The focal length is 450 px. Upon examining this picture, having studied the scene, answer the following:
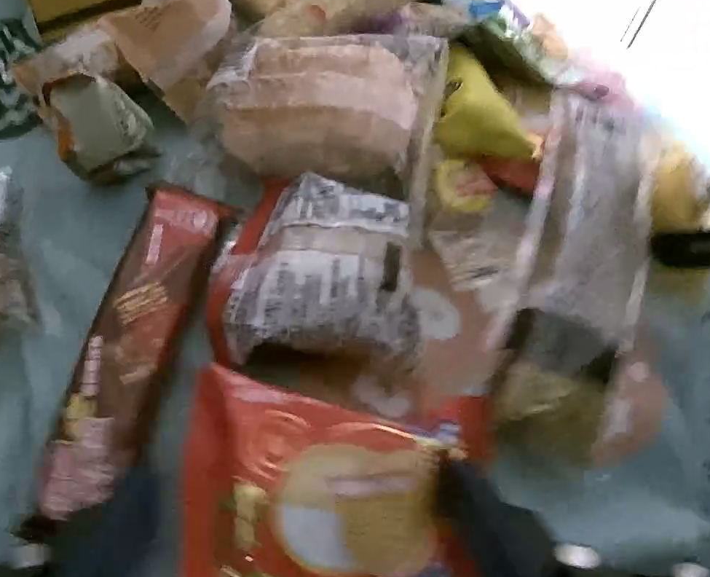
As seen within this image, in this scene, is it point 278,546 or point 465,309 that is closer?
point 278,546

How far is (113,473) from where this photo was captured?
0.302 feet

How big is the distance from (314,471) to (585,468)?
9.9 centimetres

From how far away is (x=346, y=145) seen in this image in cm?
13.3

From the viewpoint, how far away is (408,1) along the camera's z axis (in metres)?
0.177

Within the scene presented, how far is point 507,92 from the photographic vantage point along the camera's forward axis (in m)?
0.187

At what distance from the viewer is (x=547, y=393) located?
0.116 metres

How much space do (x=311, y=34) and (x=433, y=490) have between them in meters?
0.182

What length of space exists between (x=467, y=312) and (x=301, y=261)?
0.065m

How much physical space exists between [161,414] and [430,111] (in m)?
0.130

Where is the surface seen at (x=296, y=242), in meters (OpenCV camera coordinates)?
(-0.015, -0.012, 0.116)

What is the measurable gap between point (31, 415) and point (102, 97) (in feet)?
0.333

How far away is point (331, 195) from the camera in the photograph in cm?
12.5

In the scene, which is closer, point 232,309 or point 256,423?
point 256,423

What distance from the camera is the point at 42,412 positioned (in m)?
0.105

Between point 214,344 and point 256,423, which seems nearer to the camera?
point 256,423

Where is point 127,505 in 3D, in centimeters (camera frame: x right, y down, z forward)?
(-4.6, 4.4, 7.5)

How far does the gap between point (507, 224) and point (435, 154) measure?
0.045 m

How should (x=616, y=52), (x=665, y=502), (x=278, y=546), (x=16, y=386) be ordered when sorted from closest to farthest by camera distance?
(x=278, y=546) → (x=16, y=386) → (x=665, y=502) → (x=616, y=52)

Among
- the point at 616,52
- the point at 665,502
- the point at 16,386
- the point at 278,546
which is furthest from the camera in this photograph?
the point at 616,52

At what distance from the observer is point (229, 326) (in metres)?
0.110

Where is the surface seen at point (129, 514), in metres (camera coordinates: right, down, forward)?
(-0.046, 0.046, 0.075)

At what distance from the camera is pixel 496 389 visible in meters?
0.119
